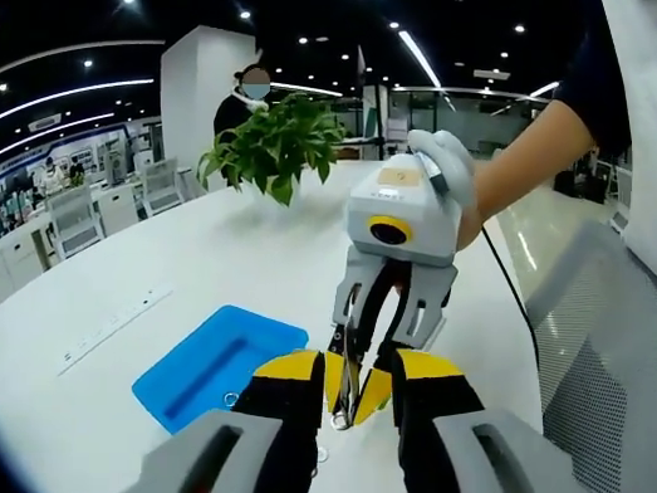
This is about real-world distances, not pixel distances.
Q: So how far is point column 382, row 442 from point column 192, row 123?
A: 356 cm.
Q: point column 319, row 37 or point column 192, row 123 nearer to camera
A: Point column 192, row 123.
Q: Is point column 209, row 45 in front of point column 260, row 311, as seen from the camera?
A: No.
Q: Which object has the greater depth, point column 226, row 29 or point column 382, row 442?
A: Point column 226, row 29.
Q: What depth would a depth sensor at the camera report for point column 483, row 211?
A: 21 cm.
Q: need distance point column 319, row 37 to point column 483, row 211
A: 464 cm.
